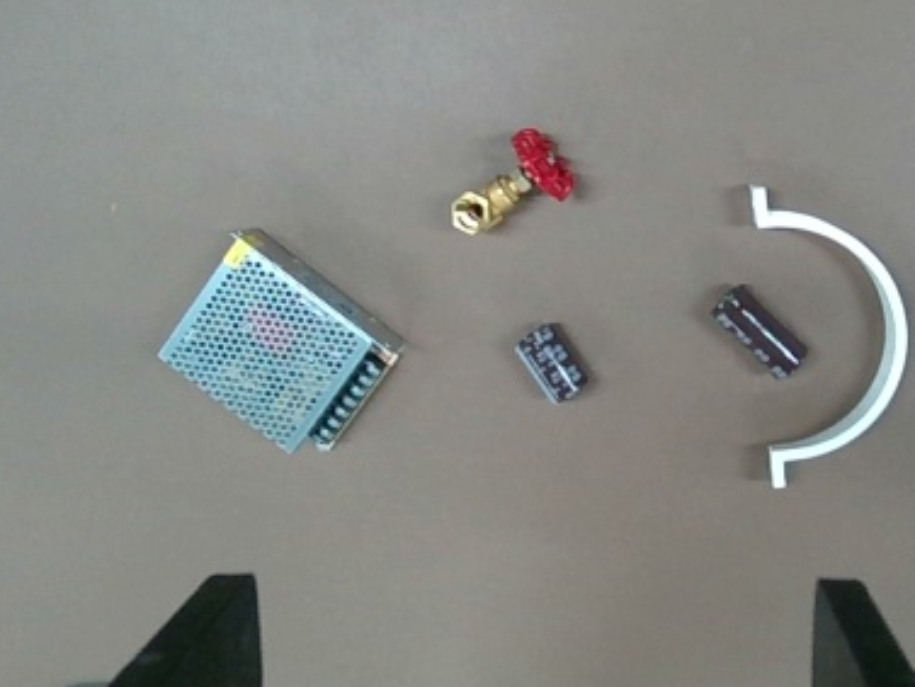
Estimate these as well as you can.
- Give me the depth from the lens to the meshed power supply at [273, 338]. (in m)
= 0.610
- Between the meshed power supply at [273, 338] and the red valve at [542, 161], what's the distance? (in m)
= 0.212
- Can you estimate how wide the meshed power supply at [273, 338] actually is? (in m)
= 0.125
